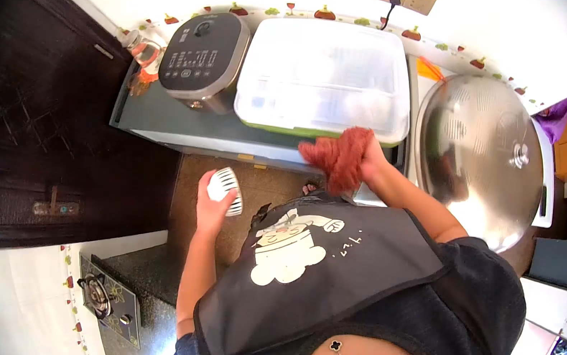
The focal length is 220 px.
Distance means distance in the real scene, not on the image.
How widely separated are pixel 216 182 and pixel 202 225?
10.3 cm

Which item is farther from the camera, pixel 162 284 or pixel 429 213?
pixel 162 284

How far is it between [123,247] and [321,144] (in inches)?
58.63

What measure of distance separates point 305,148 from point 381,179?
0.190 m

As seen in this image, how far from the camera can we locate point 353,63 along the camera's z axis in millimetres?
661

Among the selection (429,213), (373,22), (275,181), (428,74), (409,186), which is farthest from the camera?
(275,181)

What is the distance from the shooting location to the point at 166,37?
73.5 centimetres

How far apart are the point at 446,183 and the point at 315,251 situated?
0.497 meters

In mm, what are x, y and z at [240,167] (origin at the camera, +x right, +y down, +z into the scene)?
(-316, -76, 1614)

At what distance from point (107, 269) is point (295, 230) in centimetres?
109.0

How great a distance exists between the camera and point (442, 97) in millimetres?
562

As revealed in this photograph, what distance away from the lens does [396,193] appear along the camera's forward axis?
388 millimetres

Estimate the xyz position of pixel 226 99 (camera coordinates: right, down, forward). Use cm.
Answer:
(-18.9, -25.9, 69.3)

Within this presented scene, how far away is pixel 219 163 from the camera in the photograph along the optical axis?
1612 mm

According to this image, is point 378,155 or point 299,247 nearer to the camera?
point 299,247

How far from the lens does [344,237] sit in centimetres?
23.8

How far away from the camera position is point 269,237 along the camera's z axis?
28.6 centimetres

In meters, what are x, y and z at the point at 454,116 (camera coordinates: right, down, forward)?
(0.489, -0.174, 0.478)

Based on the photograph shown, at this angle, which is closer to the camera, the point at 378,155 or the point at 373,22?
the point at 378,155

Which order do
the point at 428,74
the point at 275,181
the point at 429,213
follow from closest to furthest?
the point at 429,213
the point at 428,74
the point at 275,181

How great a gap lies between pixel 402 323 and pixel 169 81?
0.723 metres

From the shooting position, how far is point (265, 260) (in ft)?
0.820

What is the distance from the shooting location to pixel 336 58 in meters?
0.649
